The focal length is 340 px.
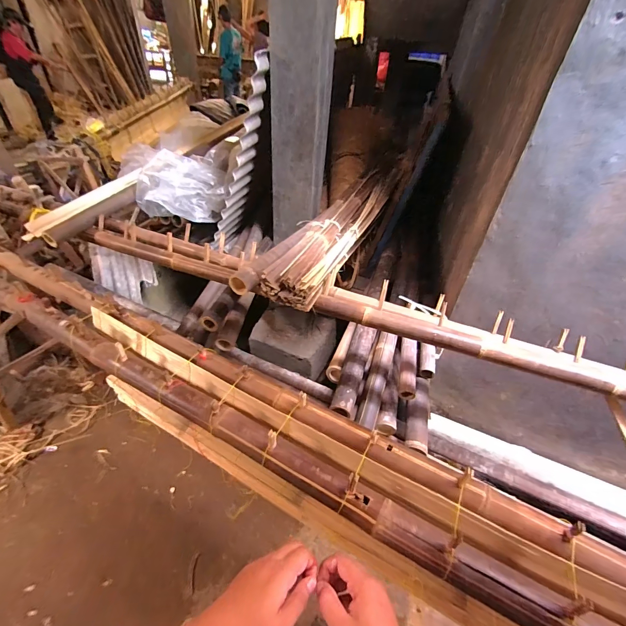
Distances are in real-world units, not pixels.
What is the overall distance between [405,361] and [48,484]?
1607mm

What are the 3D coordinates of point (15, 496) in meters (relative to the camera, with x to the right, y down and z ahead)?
(-1.250, 0.771, 1.416)

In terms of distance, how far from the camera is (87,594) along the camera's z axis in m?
1.21

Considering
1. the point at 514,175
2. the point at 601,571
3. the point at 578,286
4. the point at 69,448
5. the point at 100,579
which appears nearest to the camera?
the point at 601,571

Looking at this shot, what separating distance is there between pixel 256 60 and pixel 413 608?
2.10m

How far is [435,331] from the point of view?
99.8 centimetres

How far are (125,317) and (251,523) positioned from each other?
98.6cm

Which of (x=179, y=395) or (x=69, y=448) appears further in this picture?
(x=69, y=448)

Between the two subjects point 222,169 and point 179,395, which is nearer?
point 179,395

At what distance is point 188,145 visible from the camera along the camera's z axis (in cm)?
208.1

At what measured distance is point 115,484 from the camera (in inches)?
58.20

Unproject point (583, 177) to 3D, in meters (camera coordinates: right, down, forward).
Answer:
(0.687, -0.345, 0.855)

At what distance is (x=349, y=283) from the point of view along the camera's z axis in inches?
75.32

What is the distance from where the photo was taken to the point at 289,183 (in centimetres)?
155.7

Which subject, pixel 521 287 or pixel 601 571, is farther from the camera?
pixel 521 287

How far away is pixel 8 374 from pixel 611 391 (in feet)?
7.83

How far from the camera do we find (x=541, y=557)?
56.9 centimetres

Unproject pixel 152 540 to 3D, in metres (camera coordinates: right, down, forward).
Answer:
(-0.637, 0.906, 1.340)

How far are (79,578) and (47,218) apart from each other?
4.532 feet

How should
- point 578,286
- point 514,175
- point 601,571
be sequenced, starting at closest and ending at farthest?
point 601,571 → point 514,175 → point 578,286

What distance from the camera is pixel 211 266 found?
1262mm

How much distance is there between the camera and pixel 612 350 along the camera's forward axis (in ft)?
3.47

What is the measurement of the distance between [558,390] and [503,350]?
534mm
